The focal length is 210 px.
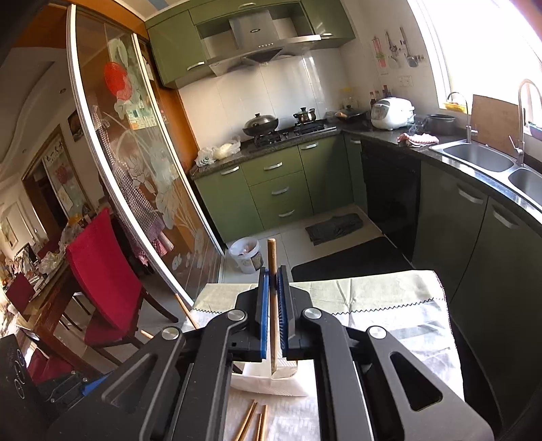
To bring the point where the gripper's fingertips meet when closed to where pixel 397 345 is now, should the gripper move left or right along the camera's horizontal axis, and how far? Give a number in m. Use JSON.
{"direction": "right", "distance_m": 0.046}

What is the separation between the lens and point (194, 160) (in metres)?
1.79

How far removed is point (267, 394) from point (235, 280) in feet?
4.46

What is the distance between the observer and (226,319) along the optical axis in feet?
0.25

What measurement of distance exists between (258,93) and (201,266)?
1.65 meters

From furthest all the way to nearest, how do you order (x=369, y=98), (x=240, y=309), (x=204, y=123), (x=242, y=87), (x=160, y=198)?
1. (x=204, y=123)
2. (x=242, y=87)
3. (x=369, y=98)
4. (x=160, y=198)
5. (x=240, y=309)

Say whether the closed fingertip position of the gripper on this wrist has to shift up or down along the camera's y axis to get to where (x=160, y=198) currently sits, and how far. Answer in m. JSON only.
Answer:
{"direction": "up", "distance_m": 0.180}

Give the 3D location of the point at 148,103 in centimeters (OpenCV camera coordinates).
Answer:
(-83.5, -83.4, 109.5)

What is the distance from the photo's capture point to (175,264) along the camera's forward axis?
1.03 metres

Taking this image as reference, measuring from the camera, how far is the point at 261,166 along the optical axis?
1.60 metres

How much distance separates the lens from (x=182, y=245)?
1.18 meters

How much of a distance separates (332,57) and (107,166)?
221.1 cm

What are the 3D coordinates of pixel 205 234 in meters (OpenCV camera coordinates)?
(-0.516, 0.085, 1.641)

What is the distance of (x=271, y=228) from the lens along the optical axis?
1903 millimetres

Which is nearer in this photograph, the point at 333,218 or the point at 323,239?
the point at 323,239

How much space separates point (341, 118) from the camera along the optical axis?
1560 mm

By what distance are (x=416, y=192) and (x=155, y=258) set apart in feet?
4.23

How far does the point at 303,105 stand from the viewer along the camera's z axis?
1.84 m

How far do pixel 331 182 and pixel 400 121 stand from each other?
0.82m

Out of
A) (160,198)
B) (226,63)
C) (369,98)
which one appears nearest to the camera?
(160,198)

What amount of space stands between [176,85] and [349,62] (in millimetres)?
1696

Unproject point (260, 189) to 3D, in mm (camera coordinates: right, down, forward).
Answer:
(-69, -284, 1692)

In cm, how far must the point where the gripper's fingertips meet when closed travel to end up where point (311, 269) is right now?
139.1

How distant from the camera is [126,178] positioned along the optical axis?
0.78 m

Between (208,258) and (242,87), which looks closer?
(208,258)

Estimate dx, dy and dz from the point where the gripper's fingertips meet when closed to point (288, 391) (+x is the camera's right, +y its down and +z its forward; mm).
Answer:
(26, 201, 96)
